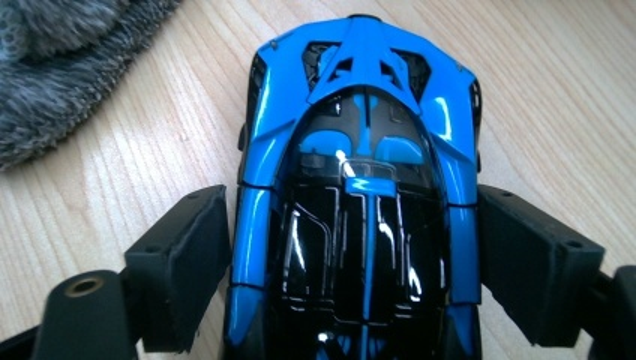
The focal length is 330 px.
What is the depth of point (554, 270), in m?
0.060
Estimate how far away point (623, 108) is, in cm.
12.3
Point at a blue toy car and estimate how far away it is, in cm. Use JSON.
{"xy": [354, 281], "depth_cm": 7.2}
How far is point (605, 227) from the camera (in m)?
0.112
